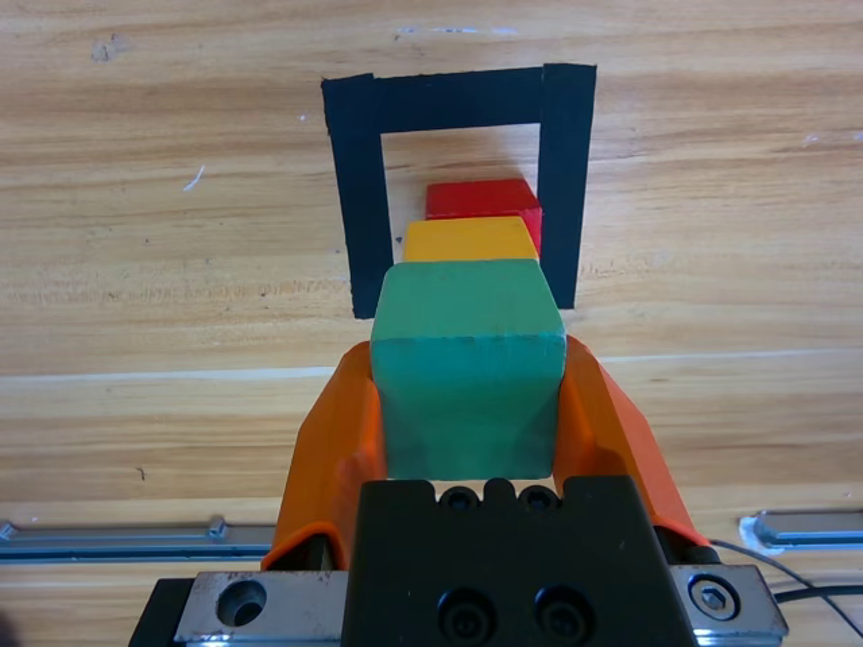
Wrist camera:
the green block camera distance - 0.110 meters
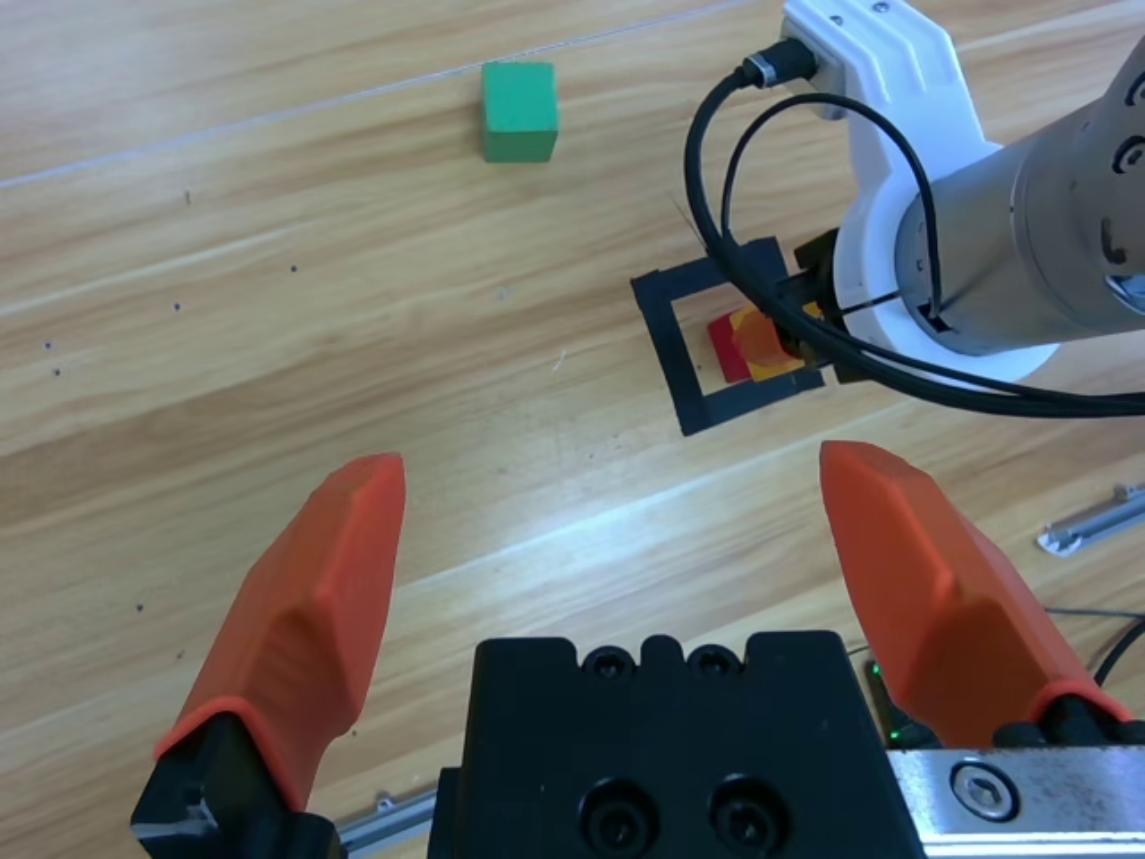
the green block camera distance - 0.389 meters
